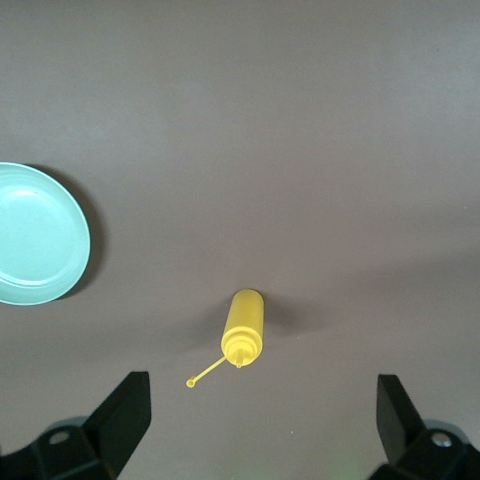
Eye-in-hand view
how far r the fingers from the bottle
In meters, please. Format: JSON
Answer:
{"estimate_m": 0.291}
